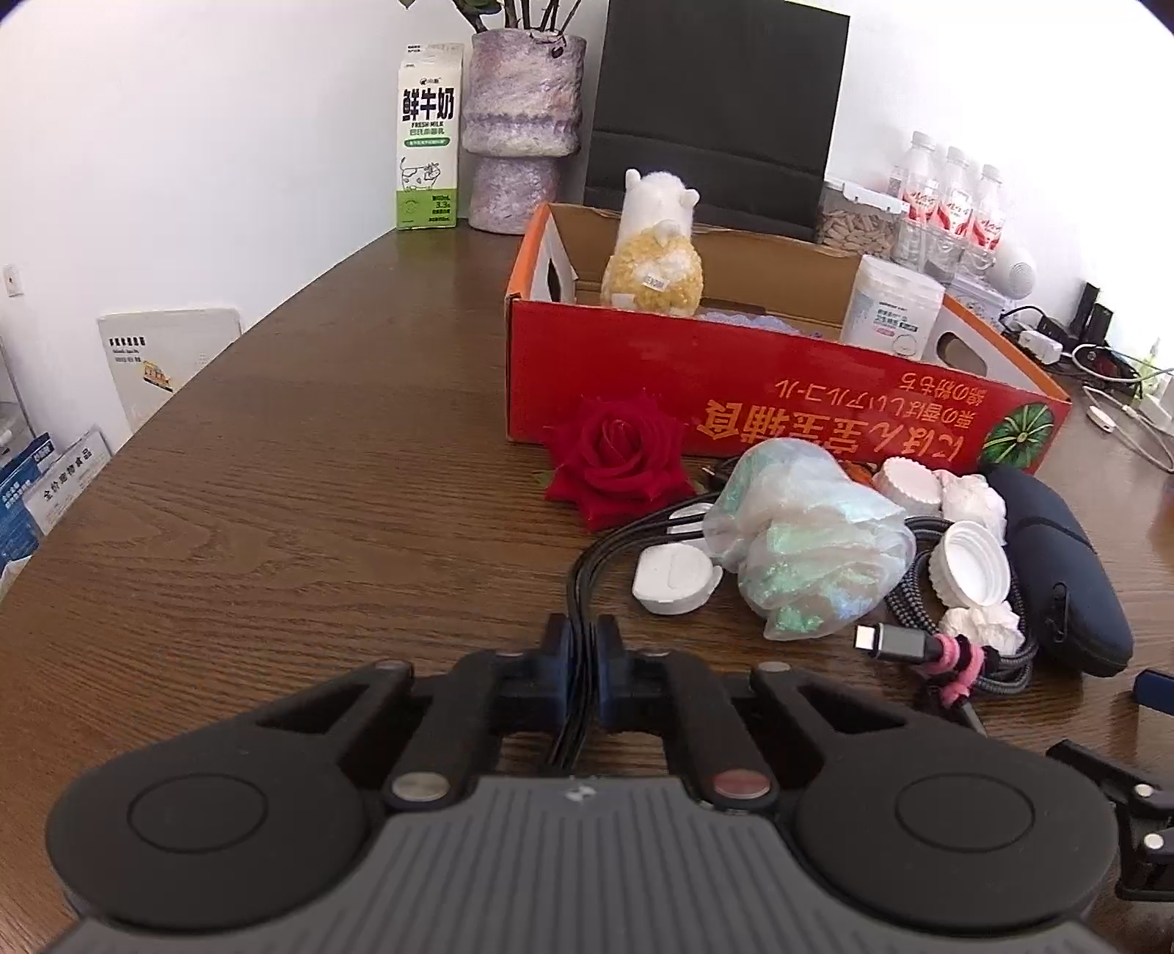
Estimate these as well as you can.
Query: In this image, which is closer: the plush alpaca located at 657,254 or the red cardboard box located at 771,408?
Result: The red cardboard box, it seems.
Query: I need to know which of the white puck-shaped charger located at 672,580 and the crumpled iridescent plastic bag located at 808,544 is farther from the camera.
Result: The white puck-shaped charger, I'd say.
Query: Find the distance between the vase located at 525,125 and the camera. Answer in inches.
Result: 18.5 inches, roughly.
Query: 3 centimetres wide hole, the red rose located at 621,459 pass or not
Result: No
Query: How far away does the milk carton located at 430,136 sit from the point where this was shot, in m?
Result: Maybe 0.502 metres.
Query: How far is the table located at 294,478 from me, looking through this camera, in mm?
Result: It's 221 millimetres away.
